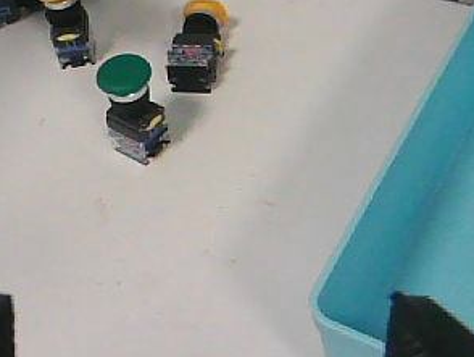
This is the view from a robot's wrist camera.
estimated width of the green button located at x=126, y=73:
0.037 meters.
